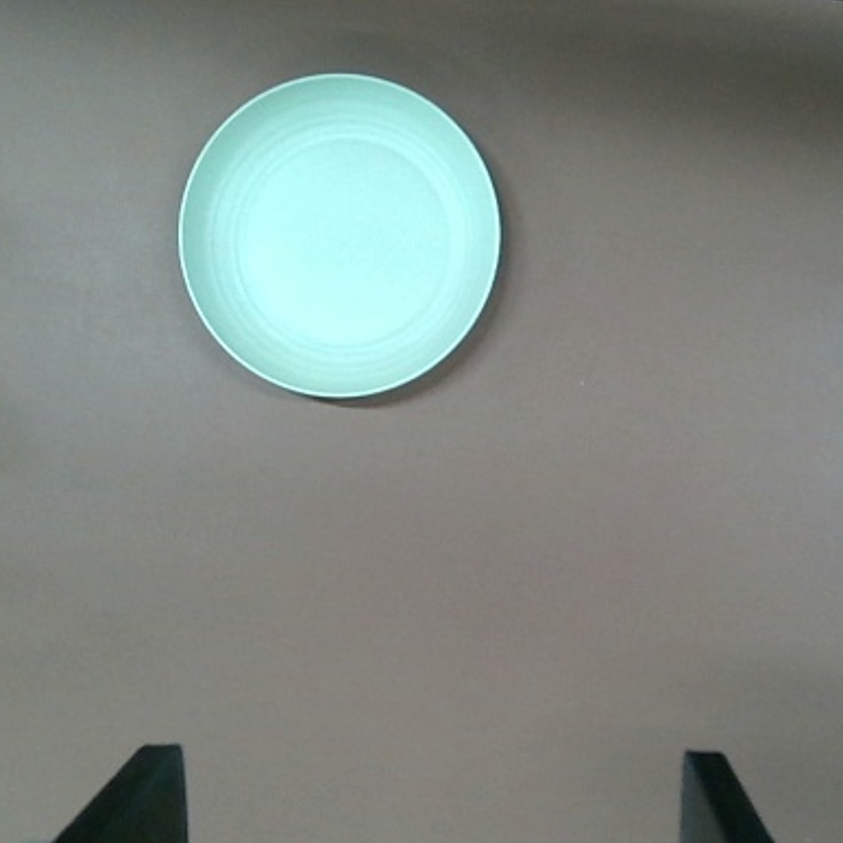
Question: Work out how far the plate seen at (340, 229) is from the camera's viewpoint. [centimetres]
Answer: It's about 61 cm away.

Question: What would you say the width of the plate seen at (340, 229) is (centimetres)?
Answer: My estimate is 23 cm.

